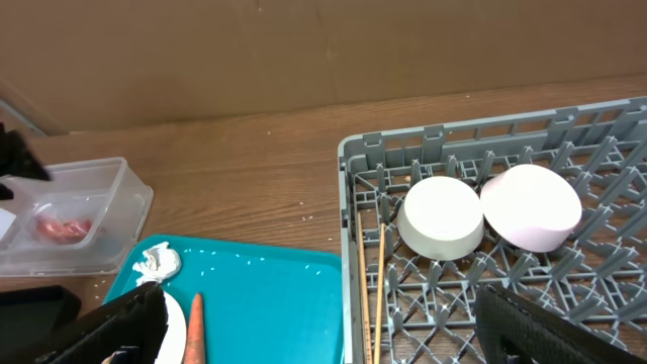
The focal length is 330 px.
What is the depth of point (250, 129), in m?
0.74
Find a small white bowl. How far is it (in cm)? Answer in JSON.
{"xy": [441, 212], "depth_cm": 42.8}
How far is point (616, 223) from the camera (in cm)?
45.9
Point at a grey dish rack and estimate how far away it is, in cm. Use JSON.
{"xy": [584, 141], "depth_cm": 51.6}
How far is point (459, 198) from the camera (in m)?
0.43
